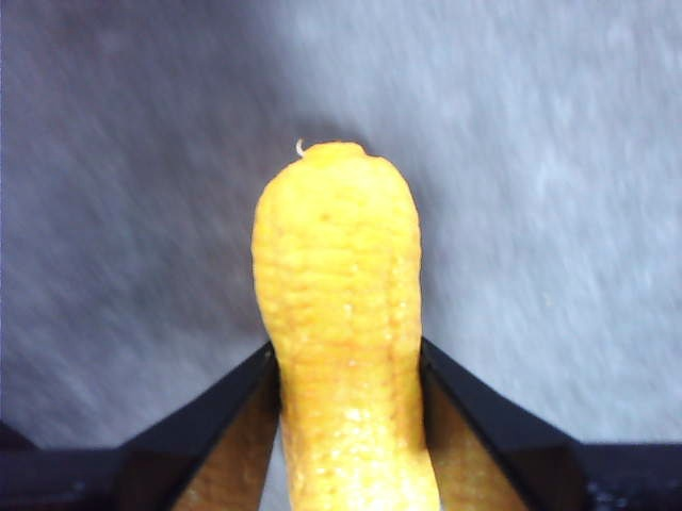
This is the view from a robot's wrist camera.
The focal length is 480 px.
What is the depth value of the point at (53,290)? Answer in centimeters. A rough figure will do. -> I'd estimate 14 centimeters.
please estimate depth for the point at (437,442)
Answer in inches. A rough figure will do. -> The camera is 4 inches from the point at (437,442).
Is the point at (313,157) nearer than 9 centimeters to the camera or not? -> Nope
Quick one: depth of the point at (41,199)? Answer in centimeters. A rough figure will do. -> It's 14 centimeters away.
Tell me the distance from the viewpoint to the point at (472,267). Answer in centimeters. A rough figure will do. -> Its depth is about 16 centimeters.
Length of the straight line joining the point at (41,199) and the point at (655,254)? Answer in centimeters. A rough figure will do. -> I'd say 20 centimeters.
